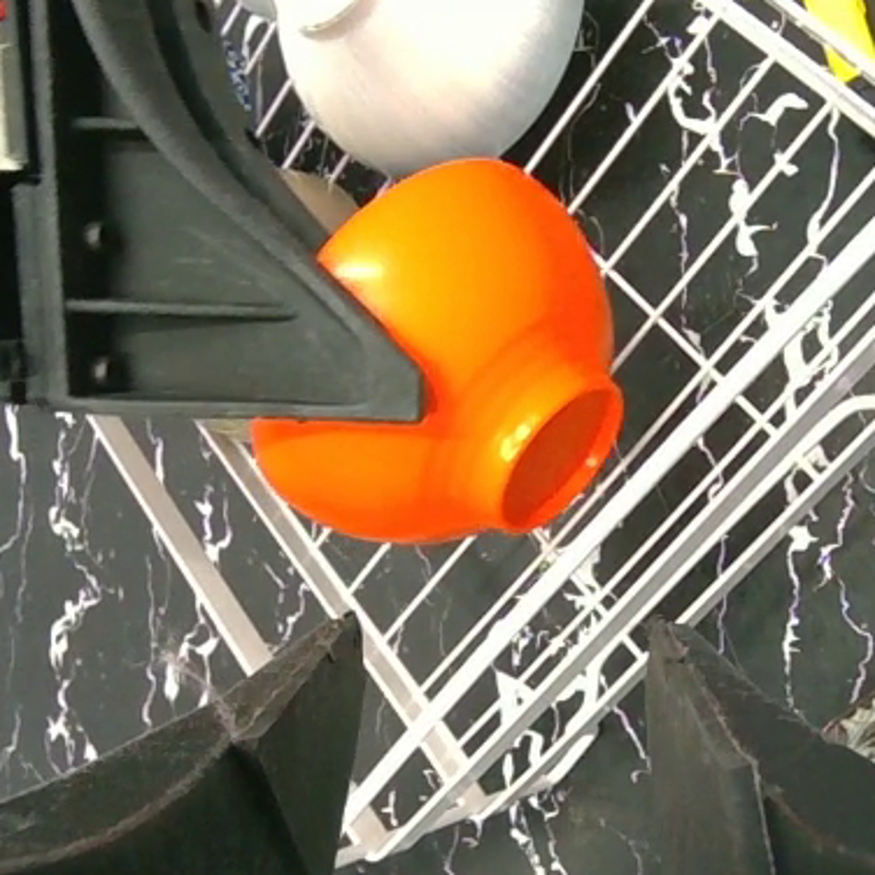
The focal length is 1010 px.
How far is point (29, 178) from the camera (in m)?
0.21
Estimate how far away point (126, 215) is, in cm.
22.2
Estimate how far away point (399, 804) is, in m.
0.45
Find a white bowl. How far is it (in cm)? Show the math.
Location: (429, 38)
Edges: (287, 66), (566, 66)
Apparent size = 566 − 287 = 279 px
True size ≈ 9.7 cm
Depth = focal length × true size ÷ apparent size = 1010 × 9.7 ÷ 279 = 35.1 cm
